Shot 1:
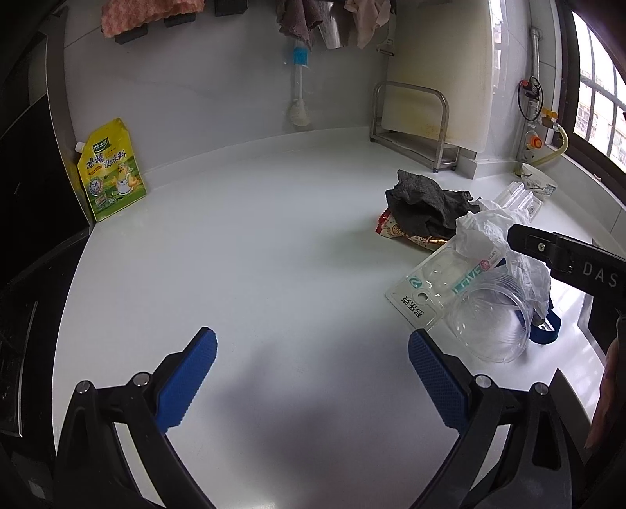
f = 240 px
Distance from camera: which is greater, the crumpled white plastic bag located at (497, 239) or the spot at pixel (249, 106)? the spot at pixel (249, 106)
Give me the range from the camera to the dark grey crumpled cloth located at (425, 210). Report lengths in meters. approximately 0.209 m
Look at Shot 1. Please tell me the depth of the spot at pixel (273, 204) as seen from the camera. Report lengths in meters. approximately 0.318 m
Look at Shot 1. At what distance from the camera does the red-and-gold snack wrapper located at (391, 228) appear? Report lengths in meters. approximately 0.249 m
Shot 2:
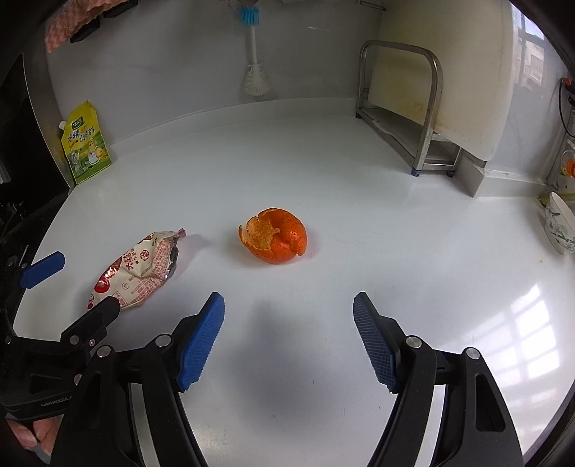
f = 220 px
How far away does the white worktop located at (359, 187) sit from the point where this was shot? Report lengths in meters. approximately 0.233 m
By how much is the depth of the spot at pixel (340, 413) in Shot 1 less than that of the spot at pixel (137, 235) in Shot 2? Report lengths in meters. 0.072 m
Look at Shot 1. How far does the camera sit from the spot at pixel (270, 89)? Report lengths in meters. approximately 0.386 m
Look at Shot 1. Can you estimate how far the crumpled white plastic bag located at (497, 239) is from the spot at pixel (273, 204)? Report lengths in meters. approximately 0.269 m
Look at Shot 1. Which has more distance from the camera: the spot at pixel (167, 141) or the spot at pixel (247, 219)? the spot at pixel (167, 141)
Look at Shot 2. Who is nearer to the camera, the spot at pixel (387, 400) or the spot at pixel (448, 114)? the spot at pixel (387, 400)
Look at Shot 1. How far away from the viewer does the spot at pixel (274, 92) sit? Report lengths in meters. approximately 0.393 m
